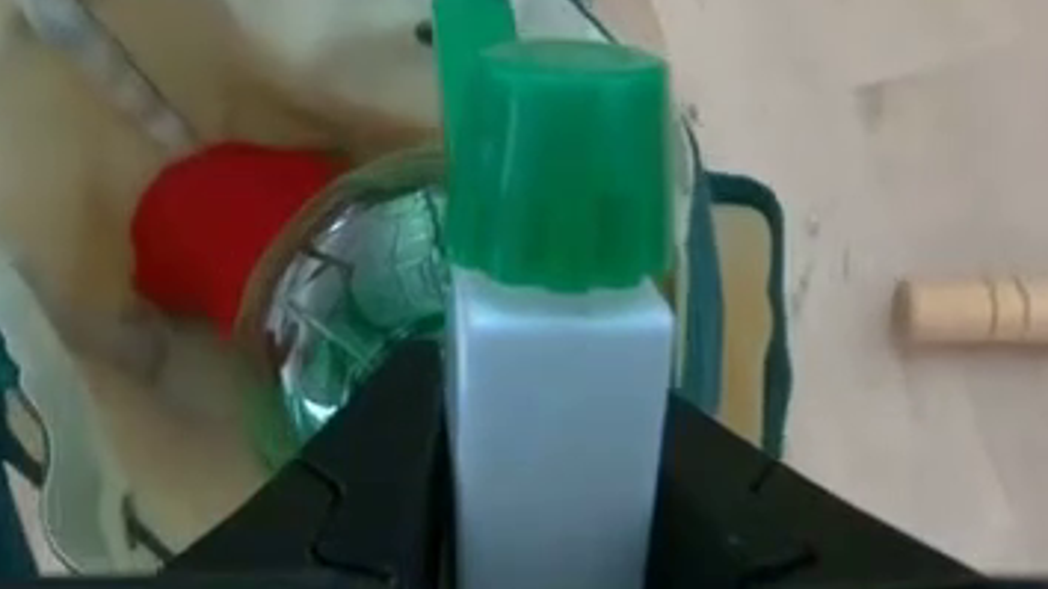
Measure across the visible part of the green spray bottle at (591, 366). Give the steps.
True size ≈ 1.6 cm
Edges: (448, 370), (670, 364)
Size in the image = sqrt((670 - 448)^2 + (370 - 364)^2) = 222 px
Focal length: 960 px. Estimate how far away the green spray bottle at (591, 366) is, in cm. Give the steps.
Depth = focal length * true size / size in the image = 960 * 1.6 / 222 = 6.9 cm
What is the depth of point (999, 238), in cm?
25.8
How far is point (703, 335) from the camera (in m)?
0.145
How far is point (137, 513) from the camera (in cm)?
17.9
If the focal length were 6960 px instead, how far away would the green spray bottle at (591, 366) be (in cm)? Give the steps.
Depth = focal length * true size / size in the image = 6960 * 1.6 / 222 = 50.2 cm
